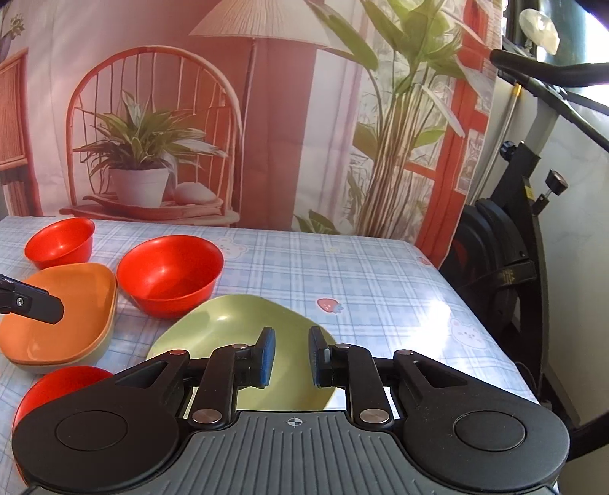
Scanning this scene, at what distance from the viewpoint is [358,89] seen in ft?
1.426

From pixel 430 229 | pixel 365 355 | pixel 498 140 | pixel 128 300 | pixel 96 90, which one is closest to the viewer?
pixel 365 355

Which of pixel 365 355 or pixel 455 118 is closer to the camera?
pixel 365 355

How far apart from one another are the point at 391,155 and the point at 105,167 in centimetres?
59.4

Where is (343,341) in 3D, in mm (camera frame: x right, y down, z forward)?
(54, 79, 286)

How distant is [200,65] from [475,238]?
74.1 cm

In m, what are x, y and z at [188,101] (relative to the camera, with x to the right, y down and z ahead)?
(-0.189, -0.300, 0.432)

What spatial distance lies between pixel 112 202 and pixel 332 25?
1.881 feet

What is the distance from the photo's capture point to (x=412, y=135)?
0.478 metres

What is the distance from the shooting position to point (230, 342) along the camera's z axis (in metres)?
0.263

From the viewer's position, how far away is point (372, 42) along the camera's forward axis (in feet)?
1.232

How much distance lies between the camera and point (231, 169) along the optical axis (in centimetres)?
52.7

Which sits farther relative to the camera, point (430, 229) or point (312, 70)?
point (430, 229)

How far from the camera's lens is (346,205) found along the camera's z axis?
22.69 inches

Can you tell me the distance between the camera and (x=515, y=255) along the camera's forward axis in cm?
49.1

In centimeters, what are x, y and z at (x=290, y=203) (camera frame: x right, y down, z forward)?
(-0.3, -12.8, 57.6)

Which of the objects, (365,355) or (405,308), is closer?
(365,355)

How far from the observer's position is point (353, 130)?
482 mm

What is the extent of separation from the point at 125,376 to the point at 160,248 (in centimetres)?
27.7

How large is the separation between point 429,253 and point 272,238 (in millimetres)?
404

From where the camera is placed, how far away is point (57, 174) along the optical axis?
18.85 inches

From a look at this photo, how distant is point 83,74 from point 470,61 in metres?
0.784

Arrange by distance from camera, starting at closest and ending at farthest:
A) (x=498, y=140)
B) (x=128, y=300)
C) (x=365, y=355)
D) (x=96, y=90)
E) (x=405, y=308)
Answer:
(x=365, y=355) < (x=128, y=300) < (x=405, y=308) < (x=96, y=90) < (x=498, y=140)
